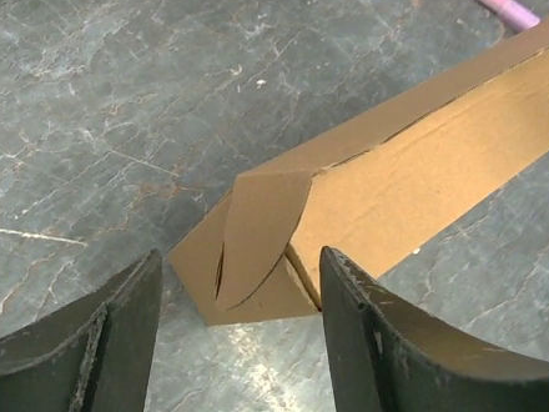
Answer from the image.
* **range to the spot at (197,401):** 339 mm
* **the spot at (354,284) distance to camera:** 108 mm
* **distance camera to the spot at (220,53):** 441 mm
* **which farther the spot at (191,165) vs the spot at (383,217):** the spot at (191,165)
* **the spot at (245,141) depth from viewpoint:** 419 mm
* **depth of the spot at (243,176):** 190 mm
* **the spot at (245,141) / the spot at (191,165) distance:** 53 mm
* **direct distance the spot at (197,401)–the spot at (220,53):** 293 mm
